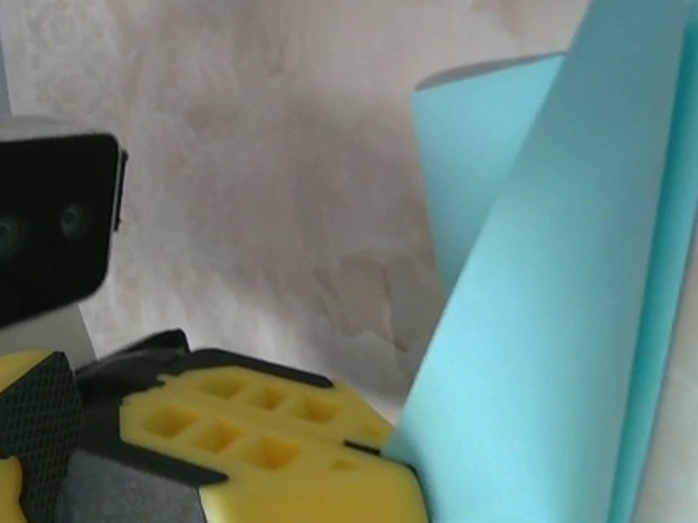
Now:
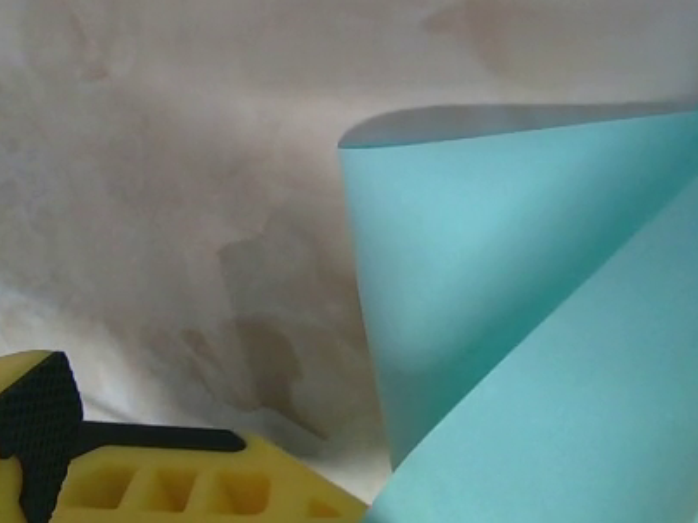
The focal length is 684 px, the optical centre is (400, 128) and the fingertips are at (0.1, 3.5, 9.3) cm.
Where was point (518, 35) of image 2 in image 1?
[527, 7]
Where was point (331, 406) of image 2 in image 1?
[411, 322]
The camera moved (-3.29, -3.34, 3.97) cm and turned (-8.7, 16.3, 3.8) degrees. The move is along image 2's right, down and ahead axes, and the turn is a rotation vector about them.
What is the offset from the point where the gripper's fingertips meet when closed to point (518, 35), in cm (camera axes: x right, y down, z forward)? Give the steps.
Match in image 1: (527, 7)
Lens distortion: small
With the camera's turn undone = (527, 7) rotated by (8.7, -16.3, -3.8) degrees = (320, -105)
Disparity in x = 320 - 518 = -198 px
Pixels from centre = 320 - 400 = -80 px
Depth = (focal length * move right - pixels from centre * move ahead) / disparity = (684 * (-3.29) - (-80) * 3.97) / (-198) = (-2250.36 - (-317.6)) / (-198) = -1932.76 / (-198) = 9.8 cm
Right of the camera = (x - centre x) * depth / focal length = (518 - 400) * 9.8 / 684 = 1.7 cm
Down from the camera = (y - centre y) * depth / focal length = (35 - 128) * 9.8 / 684 = -1.3 cm
From the fingertips = (right, down, depth) - fingertips = (1.7, -1.3, 9.8) - (0.1, 3.5, 9.3) = (1.6, -4.8, 0.5) cm
Between the fingers? no
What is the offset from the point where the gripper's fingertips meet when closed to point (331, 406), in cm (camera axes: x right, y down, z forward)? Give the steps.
Match in image 1: (411, 322)
Lens distortion: small
With the camera's turn undone = (411, 322) rotated by (8.7, -16.3, -3.8) degrees = (224, 223)
Disparity in y = 223 - 406 = -183 px
Pixels from centre = 223 - 128 = 95 px
Depth = (focal length * move down - pixels from centre * move ahead) / disparity = (684 * (-3.34) - 95 * 3.97) / (-183) = (-2284.56 - 377.15) / (-183) = -2661.71 / (-183) = 14.5 cm
Right of the camera = (x - centre x) * depth / focal length = (331 - 400) * 14.5 / 684 = -1.5 cm
Down from the camera = (y - centre y) * depth / focal length = (406 - 128) * 14.5 / 684 = 5.9 cm
From the fingertips = (right, down, depth) - fingertips = (-1.5, 5.9, 14.5) - (0.1, 3.5, 9.3) = (-1.6, 2.4, 5.2) cm
Between the fingers? no
